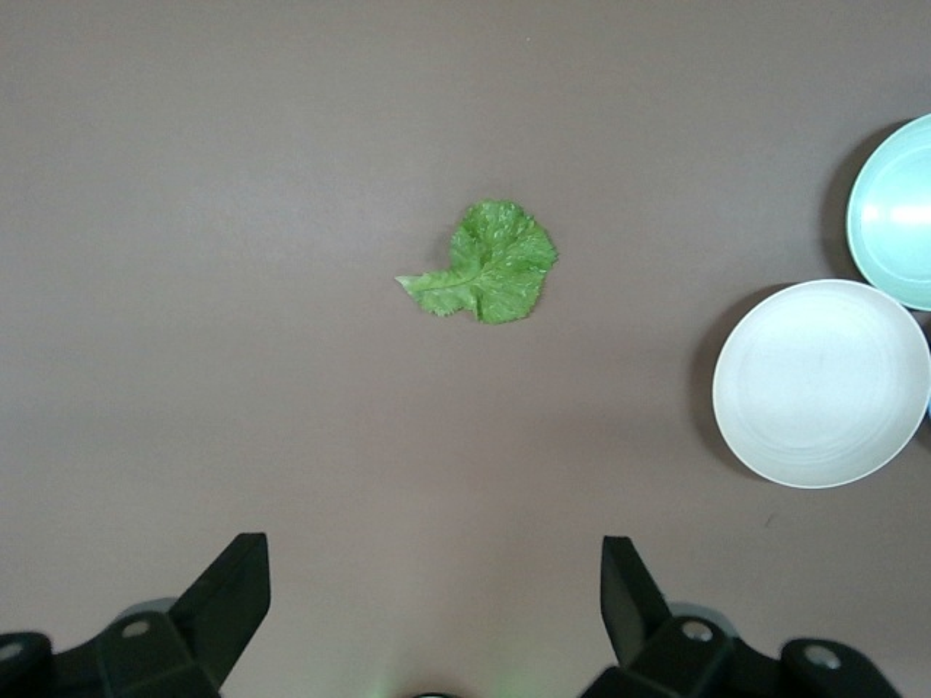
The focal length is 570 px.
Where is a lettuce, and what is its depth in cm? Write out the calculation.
Pixel: (502, 255)
Edge pixels: (442, 315), (538, 224)
Apparent size = sqrt((538 - 442)^2 + (315 - 224)^2) = 132 px
Actual size: about 14.2 cm
Distance from the camera = focal length * actual size / apparent size = 570 * 14.2 / 132 = 61.3 cm
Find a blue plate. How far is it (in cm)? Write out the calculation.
Pixel: (890, 197)
Edge pixels: (888, 138), (888, 293)
Apparent size = 293 - 138 = 155 px
Actual size: about 15.4 cm
Distance from the camera = focal length * actual size / apparent size = 570 * 15.4 / 155 = 56.6 cm
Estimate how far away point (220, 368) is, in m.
0.645
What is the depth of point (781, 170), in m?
0.586
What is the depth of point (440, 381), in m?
0.636
